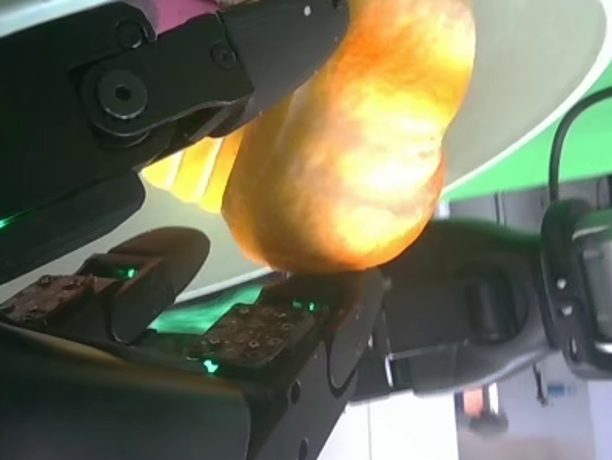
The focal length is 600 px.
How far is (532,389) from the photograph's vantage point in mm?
3635

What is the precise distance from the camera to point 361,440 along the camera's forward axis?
7.046 ft

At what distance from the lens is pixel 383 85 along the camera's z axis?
0.392ft

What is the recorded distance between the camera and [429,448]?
1.997m

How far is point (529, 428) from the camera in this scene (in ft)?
11.943

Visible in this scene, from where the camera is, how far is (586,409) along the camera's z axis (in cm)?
347.2

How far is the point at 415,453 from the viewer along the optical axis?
2026 millimetres
